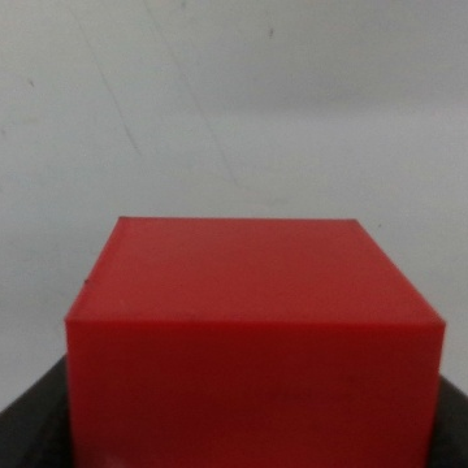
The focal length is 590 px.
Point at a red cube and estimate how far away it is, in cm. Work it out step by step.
Position in the image: (256, 332)
Edges: (68, 342), (441, 342)
Apparent size = 441 − 68 = 373 px
Real size ≈ 5.3 cm
Distance from the camera = focal length × real size ÷ apparent size = 590 × 5.3 ÷ 373 = 8.4 cm
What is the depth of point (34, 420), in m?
0.09
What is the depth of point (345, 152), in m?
0.20
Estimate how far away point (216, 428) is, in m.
0.09
